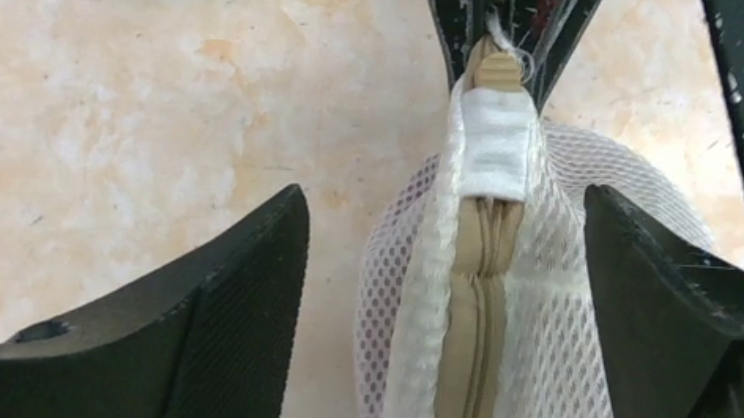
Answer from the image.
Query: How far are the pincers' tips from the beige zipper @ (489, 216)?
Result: 1 cm in a straight line.
